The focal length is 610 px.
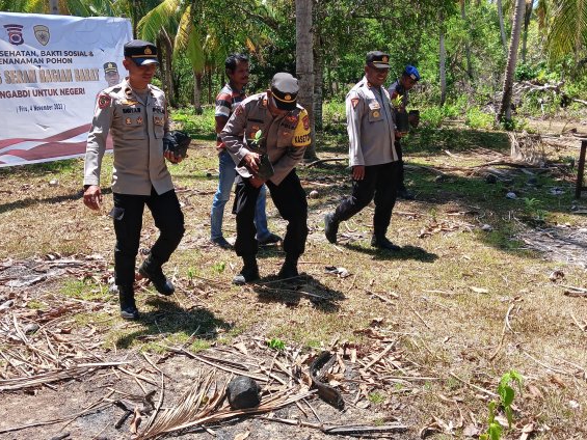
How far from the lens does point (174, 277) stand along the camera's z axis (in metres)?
5.56

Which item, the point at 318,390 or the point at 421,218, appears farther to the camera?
the point at 421,218

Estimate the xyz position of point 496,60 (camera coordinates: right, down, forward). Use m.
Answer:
(11.20, -8.84, 34.11)

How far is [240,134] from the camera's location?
504cm

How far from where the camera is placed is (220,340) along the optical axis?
4398mm

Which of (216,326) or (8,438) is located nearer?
(8,438)

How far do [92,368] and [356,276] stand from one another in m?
2.65

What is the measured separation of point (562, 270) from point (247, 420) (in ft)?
12.3

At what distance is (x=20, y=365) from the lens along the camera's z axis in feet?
13.1

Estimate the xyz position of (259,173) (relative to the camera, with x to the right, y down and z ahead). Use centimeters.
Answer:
(-27, -36, 476)

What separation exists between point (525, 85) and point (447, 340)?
69.1ft

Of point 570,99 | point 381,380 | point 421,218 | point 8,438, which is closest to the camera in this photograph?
point 8,438

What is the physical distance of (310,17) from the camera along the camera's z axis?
35.9 feet

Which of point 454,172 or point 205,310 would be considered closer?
point 205,310

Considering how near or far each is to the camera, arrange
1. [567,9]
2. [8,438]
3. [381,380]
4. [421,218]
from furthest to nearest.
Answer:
1. [567,9]
2. [421,218]
3. [381,380]
4. [8,438]

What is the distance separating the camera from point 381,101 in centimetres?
610

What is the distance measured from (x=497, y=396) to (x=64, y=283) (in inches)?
150

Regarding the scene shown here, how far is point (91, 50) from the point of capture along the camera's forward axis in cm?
1000

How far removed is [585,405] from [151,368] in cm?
268

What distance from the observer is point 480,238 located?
6.97 m

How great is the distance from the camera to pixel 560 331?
4587 mm

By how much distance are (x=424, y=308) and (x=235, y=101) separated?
9.07 ft

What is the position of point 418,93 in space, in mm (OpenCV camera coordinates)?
(5923, -6011, 29145)
